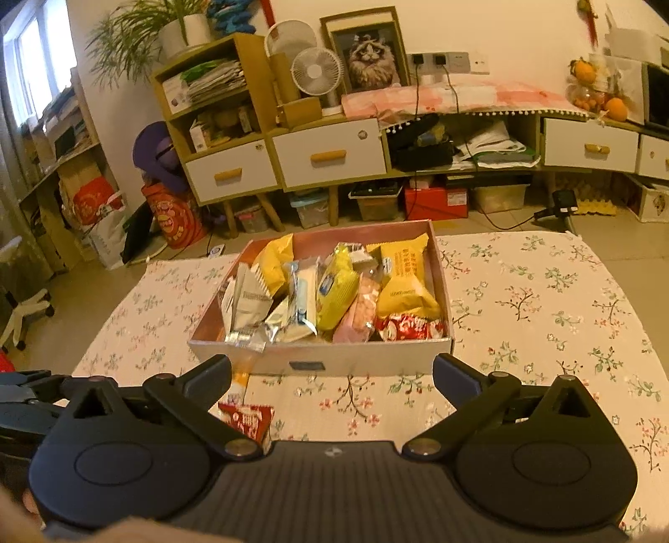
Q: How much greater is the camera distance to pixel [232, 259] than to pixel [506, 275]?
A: 0.172 m.
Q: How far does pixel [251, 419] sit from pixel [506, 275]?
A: 0.318 m or so.
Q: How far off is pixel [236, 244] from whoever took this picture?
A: 1.276 m, roughly.
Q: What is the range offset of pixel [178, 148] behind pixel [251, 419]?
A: Something like 0.806 m.
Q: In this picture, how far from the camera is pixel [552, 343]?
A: That's 0.244 m.
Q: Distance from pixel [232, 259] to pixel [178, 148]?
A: The distance is about 0.859 m.
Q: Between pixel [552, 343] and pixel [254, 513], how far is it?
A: About 0.307 m.
